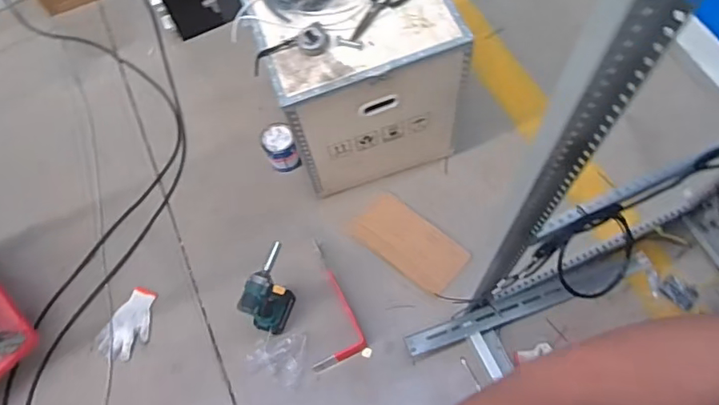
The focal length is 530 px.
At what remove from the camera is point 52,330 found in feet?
5.281

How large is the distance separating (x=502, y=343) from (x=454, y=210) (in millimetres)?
426

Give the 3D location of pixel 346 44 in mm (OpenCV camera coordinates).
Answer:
(-31, -371, 1251)

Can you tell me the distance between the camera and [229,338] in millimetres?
1565

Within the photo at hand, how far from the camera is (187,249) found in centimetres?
170.2

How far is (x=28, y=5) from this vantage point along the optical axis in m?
2.241

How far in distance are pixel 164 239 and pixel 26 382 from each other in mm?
556

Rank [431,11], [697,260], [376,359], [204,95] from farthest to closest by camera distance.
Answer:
[204,95] → [697,260] → [376,359] → [431,11]

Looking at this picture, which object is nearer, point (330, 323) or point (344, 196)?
point (330, 323)

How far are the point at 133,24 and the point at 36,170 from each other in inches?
26.97

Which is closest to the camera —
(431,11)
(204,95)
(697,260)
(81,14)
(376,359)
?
(431,11)

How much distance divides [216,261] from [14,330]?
0.565m

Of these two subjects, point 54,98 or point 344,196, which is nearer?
point 344,196

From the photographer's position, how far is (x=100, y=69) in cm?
202.0

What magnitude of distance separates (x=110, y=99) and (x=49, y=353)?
0.904 metres

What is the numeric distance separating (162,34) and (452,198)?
1305mm

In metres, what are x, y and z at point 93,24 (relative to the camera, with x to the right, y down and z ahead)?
(-1.051, -0.703, 2.104)

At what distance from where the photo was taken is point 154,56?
6.663ft

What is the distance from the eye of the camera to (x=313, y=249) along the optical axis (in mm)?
1598

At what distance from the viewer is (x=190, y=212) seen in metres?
1.755

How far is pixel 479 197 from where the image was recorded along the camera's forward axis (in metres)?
1.664

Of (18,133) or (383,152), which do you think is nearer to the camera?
(383,152)

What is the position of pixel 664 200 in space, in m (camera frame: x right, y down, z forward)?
(0.943, -0.006, 1.649)
